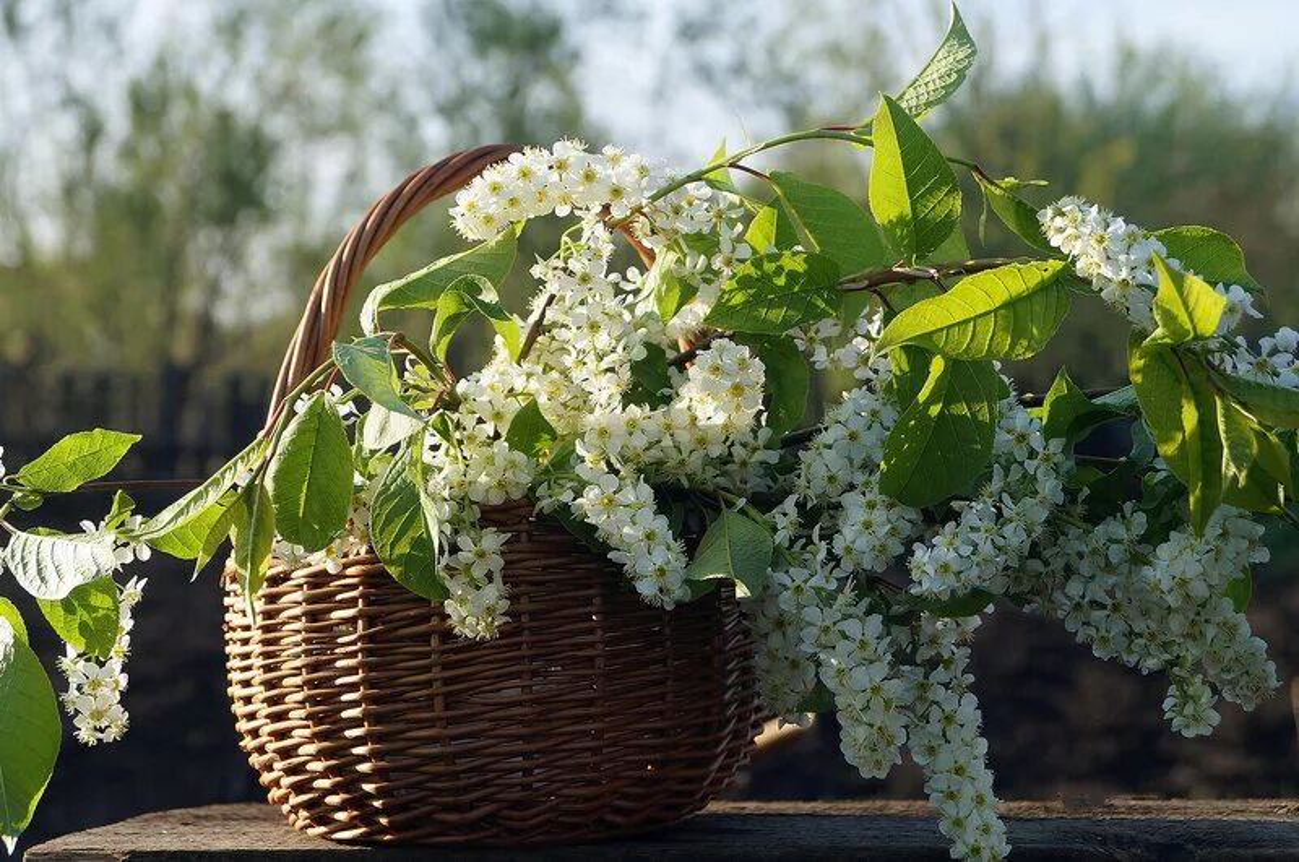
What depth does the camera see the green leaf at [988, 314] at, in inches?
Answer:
34.1
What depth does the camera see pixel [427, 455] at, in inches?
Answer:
35.6
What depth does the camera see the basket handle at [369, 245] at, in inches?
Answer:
39.9
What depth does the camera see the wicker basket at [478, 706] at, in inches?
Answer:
35.9
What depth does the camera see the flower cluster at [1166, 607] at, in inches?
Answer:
35.8
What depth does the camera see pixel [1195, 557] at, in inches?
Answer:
34.8
